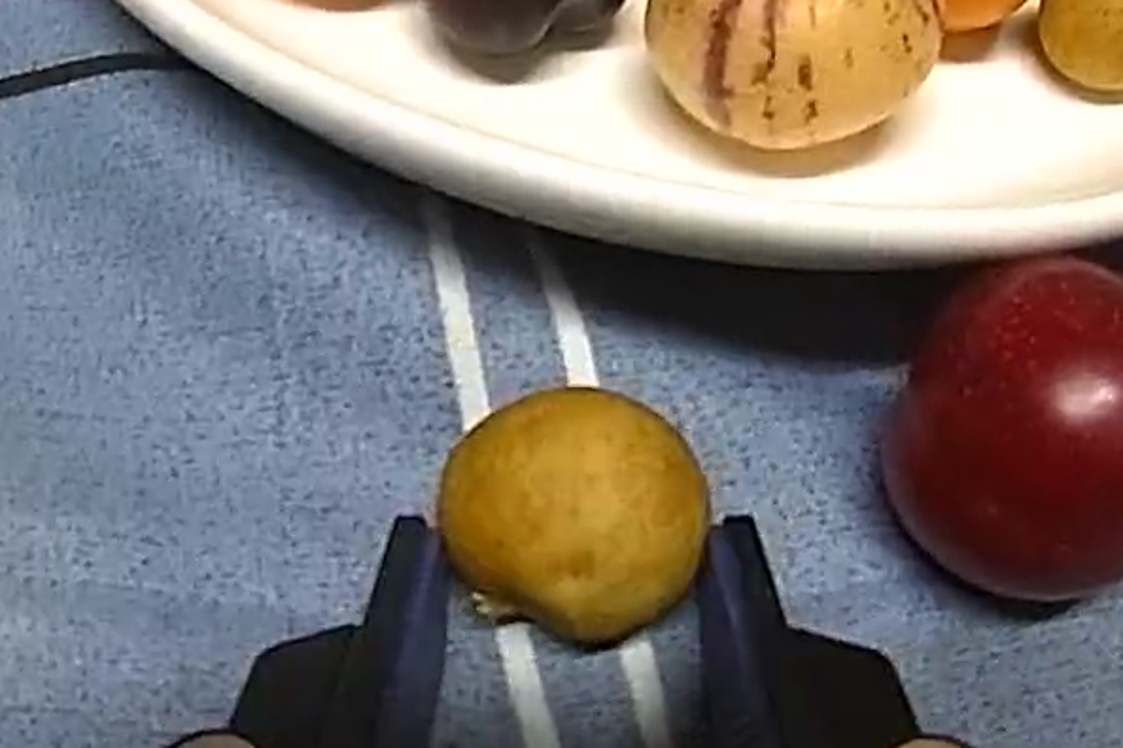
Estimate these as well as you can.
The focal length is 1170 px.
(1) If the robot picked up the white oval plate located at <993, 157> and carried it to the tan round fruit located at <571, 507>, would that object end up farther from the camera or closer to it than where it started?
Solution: closer
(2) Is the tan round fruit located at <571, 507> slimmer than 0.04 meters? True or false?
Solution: true
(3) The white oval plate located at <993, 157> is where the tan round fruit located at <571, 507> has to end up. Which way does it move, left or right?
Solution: right
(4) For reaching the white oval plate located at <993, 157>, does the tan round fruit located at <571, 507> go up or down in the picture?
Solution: up
